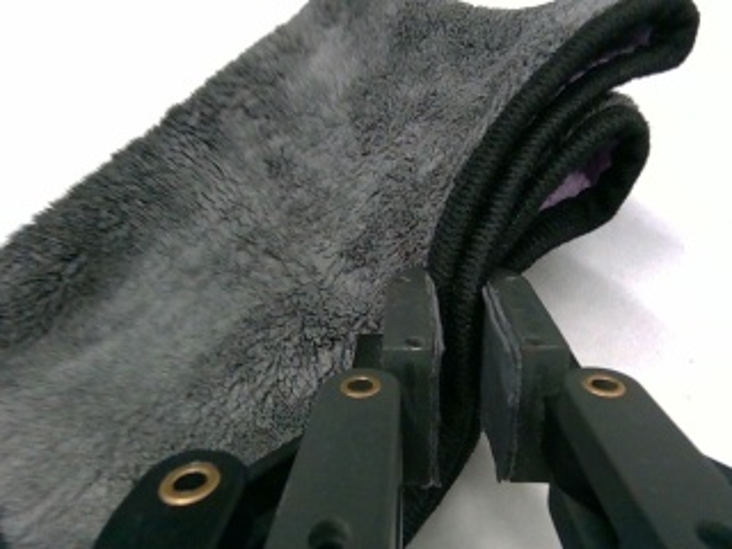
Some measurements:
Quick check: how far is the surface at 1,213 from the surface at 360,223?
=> approx. 187 mm
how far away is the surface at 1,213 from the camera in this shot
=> approx. 237 mm
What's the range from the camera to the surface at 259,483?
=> approx. 64 mm
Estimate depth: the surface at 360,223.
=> approx. 142 mm
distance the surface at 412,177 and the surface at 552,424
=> approx. 91 mm
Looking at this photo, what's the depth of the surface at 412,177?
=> approx. 143 mm
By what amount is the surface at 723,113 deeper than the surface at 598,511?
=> approx. 92 mm
